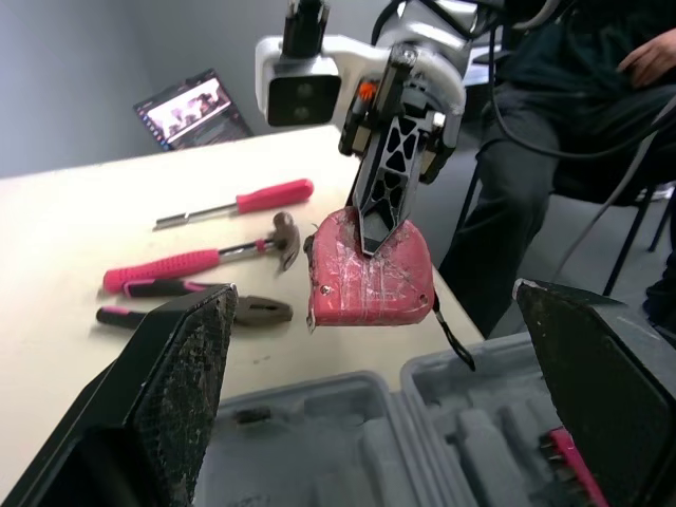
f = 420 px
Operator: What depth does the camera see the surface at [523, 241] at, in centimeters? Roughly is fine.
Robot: 86 centimeters.
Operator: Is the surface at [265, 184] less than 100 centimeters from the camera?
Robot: Yes.
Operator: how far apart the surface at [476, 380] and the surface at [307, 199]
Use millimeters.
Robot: 268 millimeters.
